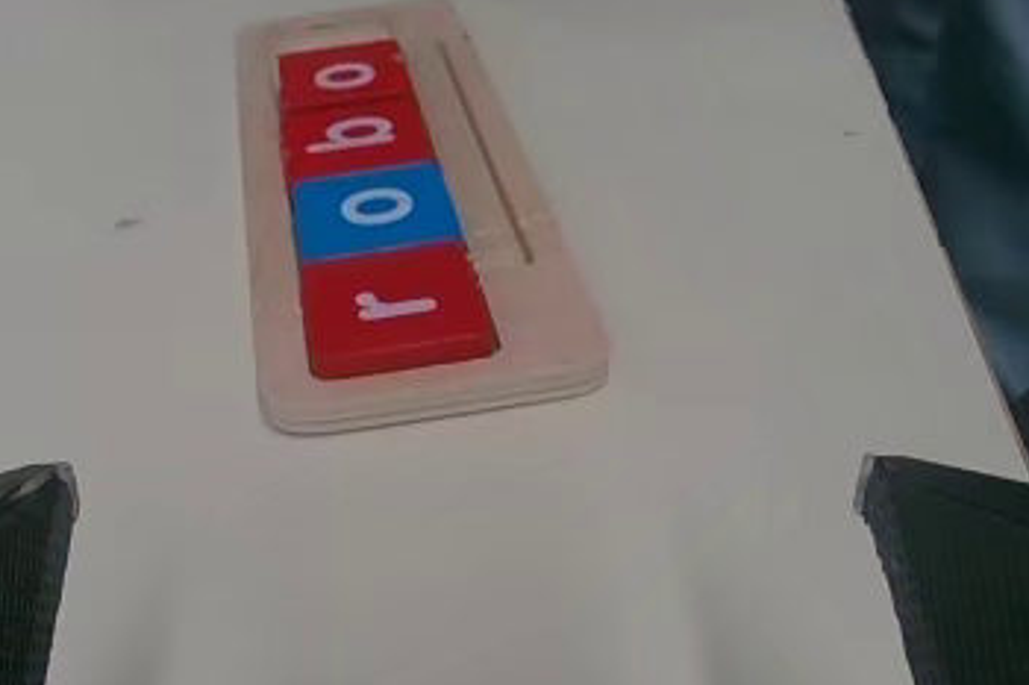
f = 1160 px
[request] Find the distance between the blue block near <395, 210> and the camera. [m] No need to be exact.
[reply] 0.24 m or so.
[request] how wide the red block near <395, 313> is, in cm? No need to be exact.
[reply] Something like 3 cm.
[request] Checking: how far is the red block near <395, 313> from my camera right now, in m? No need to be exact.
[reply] Its depth is about 0.21 m.
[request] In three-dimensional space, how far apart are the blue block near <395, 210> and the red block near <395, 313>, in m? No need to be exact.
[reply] My estimate is 0.03 m.
